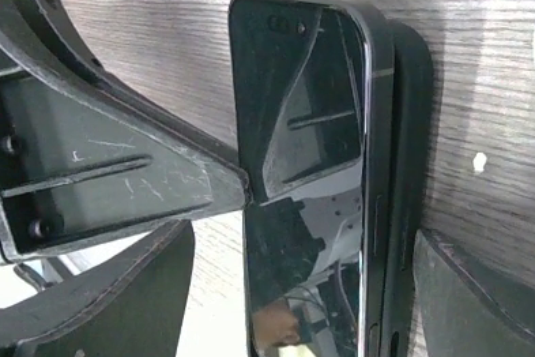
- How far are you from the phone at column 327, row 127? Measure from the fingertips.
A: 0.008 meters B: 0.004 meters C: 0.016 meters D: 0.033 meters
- D
